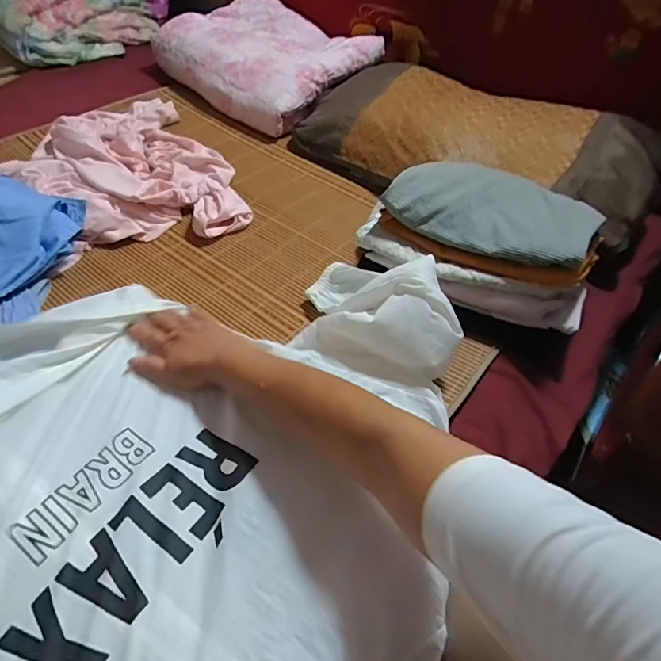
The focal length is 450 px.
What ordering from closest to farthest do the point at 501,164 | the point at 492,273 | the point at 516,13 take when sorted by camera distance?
the point at 492,273, the point at 501,164, the point at 516,13

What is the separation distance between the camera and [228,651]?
349 millimetres

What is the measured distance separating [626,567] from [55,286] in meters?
0.703

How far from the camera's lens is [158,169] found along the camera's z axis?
799 millimetres

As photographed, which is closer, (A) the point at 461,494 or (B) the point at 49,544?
(A) the point at 461,494

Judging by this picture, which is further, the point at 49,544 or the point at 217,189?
the point at 217,189

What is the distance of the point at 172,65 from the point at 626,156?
99.3cm

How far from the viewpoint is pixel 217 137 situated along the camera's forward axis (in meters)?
1.000

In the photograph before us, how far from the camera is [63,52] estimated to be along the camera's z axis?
3.642 feet

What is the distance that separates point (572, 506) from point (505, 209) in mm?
441

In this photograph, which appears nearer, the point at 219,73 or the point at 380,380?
the point at 380,380

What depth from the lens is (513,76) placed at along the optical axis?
4.077 feet

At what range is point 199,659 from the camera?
0.345 meters

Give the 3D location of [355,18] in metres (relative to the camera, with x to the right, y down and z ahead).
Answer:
(0.059, -0.758, 1.110)

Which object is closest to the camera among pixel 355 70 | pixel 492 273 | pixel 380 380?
pixel 380 380

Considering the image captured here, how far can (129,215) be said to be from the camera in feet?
2.380

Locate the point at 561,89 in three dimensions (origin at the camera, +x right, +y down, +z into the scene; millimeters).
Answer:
(516, -540, 1042)

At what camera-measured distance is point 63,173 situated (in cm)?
75.2

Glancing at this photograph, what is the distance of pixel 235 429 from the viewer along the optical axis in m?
0.487

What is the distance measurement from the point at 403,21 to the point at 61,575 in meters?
1.199

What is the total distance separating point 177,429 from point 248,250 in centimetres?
34.4

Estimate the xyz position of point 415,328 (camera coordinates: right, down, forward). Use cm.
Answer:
(9.5, -0.2, 51.5)

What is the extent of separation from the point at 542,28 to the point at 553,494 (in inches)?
46.40
